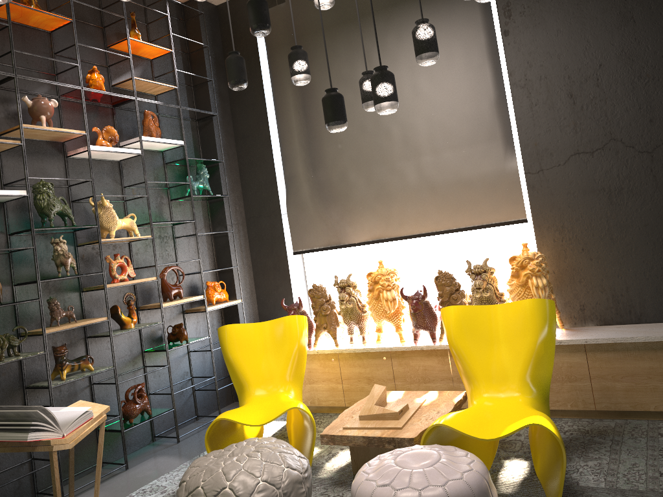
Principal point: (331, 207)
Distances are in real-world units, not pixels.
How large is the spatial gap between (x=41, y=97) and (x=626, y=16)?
403 cm

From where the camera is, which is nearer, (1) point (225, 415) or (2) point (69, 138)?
(1) point (225, 415)

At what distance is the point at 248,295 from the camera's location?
5583mm

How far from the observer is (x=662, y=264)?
378 centimetres

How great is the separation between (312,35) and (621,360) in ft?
12.0

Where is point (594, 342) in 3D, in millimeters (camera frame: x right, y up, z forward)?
(1649, -848, 3597)

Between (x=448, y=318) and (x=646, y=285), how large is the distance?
1497 mm

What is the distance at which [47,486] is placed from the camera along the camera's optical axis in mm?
3767

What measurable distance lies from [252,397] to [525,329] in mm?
1864

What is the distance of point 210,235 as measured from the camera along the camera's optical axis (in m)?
5.51

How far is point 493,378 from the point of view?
319 cm

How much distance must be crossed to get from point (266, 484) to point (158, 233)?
9.14ft

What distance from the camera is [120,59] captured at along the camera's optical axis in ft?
16.0

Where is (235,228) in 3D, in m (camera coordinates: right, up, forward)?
(-0.93, -0.21, 5.58)

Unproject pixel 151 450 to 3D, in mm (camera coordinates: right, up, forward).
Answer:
(-1365, -1853, 4351)

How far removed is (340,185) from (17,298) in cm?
269

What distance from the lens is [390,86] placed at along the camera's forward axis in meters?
2.79

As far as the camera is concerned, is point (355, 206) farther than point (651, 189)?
Yes

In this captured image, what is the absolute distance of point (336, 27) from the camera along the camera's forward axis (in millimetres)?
5189

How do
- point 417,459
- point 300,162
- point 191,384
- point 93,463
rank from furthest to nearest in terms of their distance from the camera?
point 300,162 → point 191,384 → point 93,463 → point 417,459

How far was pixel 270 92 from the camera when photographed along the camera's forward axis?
18.7 feet

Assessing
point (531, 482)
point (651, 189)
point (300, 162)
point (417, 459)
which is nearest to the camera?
point (417, 459)

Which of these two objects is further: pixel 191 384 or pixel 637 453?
pixel 191 384
